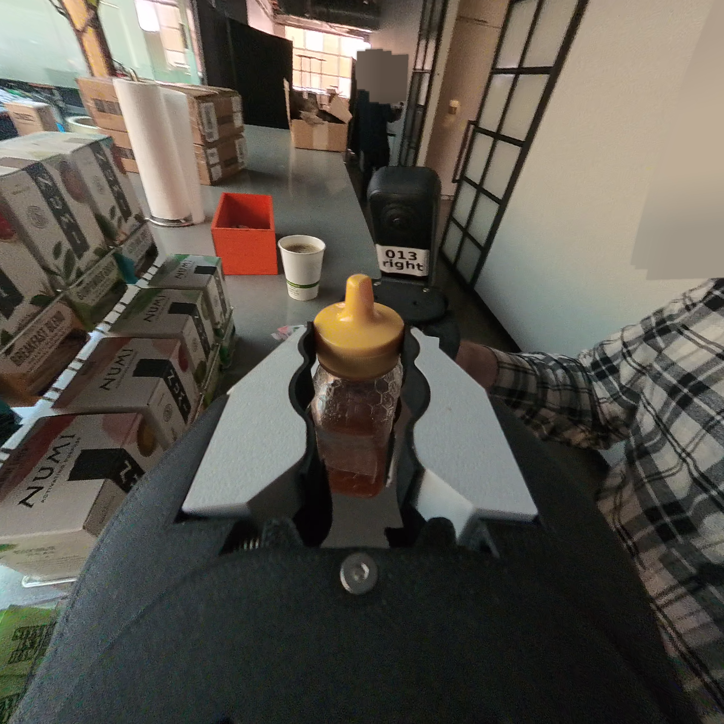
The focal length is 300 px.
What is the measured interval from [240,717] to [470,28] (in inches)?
219.01

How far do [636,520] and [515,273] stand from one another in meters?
2.499

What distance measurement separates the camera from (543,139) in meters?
2.096

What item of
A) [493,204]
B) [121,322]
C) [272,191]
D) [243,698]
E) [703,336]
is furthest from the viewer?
[493,204]

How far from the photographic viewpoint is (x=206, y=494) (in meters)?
0.065

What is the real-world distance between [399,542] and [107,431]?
28.2cm

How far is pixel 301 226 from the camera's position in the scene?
3.147 feet

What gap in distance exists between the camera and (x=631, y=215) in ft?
5.100

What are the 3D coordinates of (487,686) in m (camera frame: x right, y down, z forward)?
(0.016, 0.041, 0.038)

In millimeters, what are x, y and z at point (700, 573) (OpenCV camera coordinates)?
(228, 142, 205)

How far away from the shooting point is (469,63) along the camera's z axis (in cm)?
383.3

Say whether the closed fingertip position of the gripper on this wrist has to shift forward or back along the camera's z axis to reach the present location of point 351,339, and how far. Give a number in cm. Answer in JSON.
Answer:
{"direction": "back", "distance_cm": 2.6}

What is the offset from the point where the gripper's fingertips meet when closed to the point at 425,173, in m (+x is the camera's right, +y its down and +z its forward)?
(0.038, -0.098, 0.031)

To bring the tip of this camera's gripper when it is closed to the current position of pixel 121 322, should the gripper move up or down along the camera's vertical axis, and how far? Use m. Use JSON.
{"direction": "up", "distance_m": 0.025}

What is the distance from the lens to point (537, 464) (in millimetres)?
71

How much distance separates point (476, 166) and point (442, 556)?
357.3 cm

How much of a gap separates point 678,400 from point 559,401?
0.109 meters

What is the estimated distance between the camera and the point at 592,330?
5.799 ft

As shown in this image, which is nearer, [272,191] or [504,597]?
[504,597]

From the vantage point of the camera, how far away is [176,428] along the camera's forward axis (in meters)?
0.293

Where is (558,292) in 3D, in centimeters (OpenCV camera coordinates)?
(129.2, -45.7, 199.5)

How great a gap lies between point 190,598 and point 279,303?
2.034ft

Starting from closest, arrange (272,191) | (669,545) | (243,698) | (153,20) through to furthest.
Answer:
(243,698)
(669,545)
(272,191)
(153,20)

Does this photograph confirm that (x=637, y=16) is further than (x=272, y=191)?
Yes

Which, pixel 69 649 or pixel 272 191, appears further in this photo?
pixel 272 191

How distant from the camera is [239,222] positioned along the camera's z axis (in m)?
0.845

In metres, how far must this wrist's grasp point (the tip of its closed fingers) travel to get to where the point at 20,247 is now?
0.271
